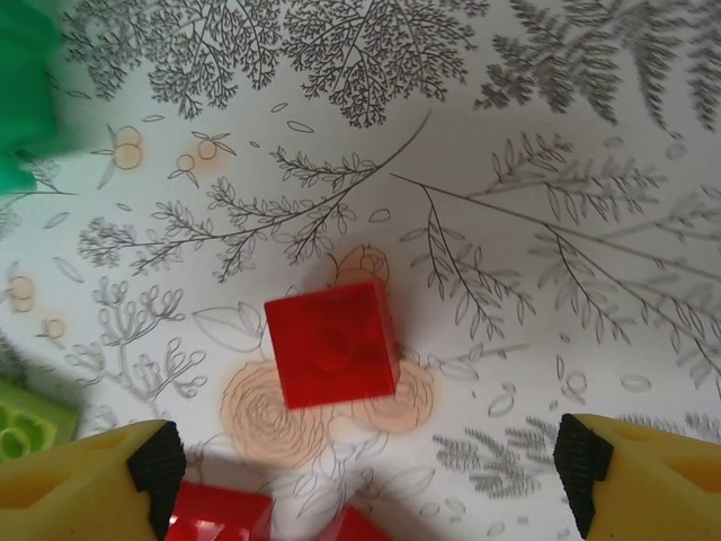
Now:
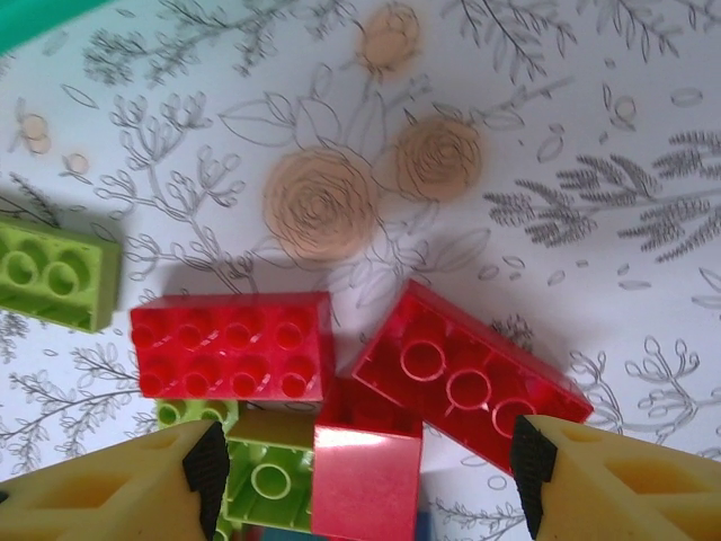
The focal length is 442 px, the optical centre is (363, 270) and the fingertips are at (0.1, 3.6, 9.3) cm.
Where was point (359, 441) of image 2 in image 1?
out of view
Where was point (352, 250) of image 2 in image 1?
[299, 462]
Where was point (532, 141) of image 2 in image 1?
[484, 395]
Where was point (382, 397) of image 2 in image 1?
out of view
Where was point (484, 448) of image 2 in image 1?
out of view
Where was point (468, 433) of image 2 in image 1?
out of view
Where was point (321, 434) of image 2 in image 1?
out of view
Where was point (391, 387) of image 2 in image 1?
out of view
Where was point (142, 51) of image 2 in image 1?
[132, 242]
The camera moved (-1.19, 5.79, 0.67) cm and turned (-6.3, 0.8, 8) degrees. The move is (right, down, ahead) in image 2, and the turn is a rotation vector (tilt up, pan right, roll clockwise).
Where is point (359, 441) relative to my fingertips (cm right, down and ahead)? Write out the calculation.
In image 1: out of view, so can't triangulate
Depth by eye ≈ 12.7 cm
Right of the camera = (x − centre x) × depth ÷ focal length = (359 − 363) × 12.7 ÷ 442 = -0.1 cm
Down from the camera = (y − centre y) × depth ÷ focal length = (441 − 270) × 12.7 ÷ 442 = 4.9 cm
Offset = (right, down, depth) − fingertips = (-0.1, 4.9, 12.7) − (0.1, 3.6, 9.3) = (-0.2, 1.3, 3.4) cm
Between the fingers? no
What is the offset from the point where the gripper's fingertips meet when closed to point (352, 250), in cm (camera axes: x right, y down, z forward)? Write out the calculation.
In image 1: (299, 462)
Lens distortion: small
With the camera's turn undone = (299, 462) rotated by (6.3, -0.8, -8) degrees = (318, 414)
Disparity in y = 414 − 250 = 164 px
Pixels from centre = 414 − 270 = 144 px
Depth = (focal length × move down − pixels from centre × move ahead) ÷ disparity = (442 × 5.79 − 144 × 0.67) ÷ 164 = (2559.18 − 96.48) ÷ 164 = 2462.7 ÷ 164 = 15.0 cm
Right of the camera = (x − centre x) × depth ÷ focal length = (352 − 363) × 15.0 ÷ 442 = -0.4 cm
Down from the camera = (y − centre y) × depth ÷ focal length = (250 − 270) × 15.0 ÷ 442 = -0.7 cm
Offset = (right, down, depth) − fingertips = (-0.4, -0.7, 15.0) − (0.1, 3.6, 9.3) = (-0.5, -4.3, 5.7) cm
Between the fingers? no
